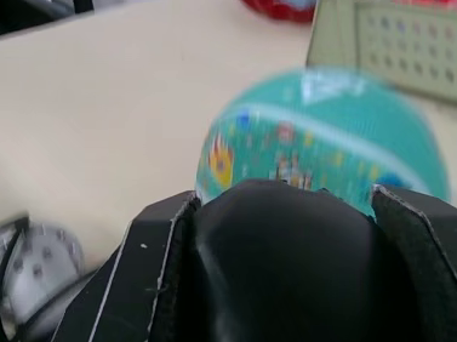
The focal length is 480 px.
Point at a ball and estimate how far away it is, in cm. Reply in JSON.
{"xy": [325, 135], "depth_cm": 27.5}
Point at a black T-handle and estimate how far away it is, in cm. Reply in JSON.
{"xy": [295, 311], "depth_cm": 6.6}
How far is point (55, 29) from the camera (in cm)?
77.9
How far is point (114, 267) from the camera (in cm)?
6.6
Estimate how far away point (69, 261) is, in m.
0.286
